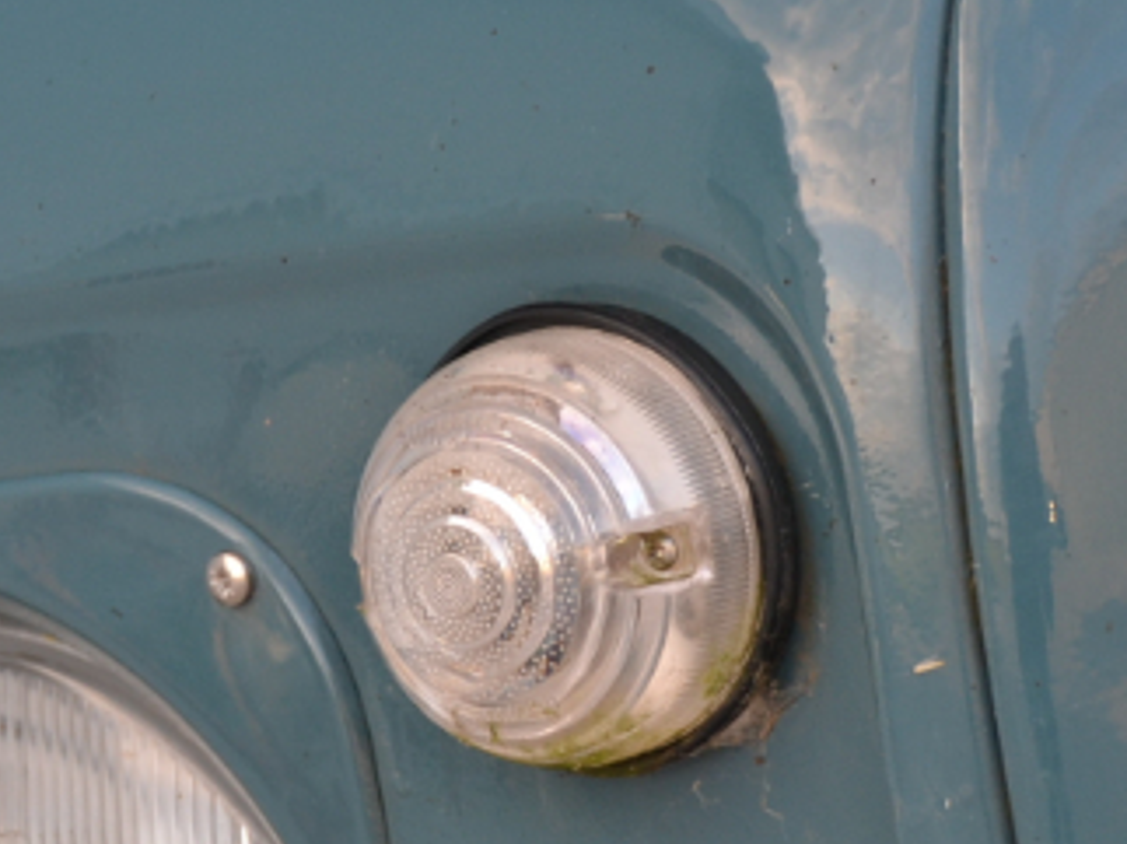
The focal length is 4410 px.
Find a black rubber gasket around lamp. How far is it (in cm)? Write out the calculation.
Location: (747, 467)
Edge pixels: (607, 302), (775, 684)
Apparent span = √((775 - 607)² + (684 - 302)²) = 417 px
Real span ≈ 6.4 cm
Depth = focal length · real span / apparent span = 4410 · 6.4 / 417 = 67.7 cm
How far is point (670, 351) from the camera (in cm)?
68.0
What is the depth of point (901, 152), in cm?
66.4
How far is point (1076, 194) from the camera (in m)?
0.66
